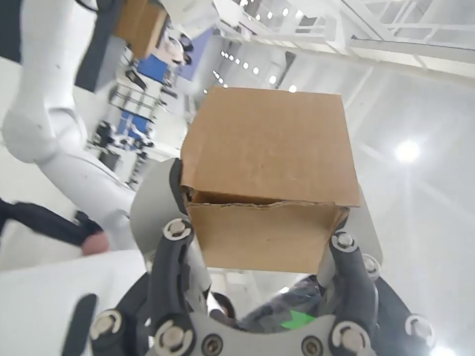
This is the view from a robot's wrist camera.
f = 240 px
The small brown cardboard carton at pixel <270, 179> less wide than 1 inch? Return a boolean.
False
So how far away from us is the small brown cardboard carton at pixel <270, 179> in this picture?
Approximately 3.8 inches.
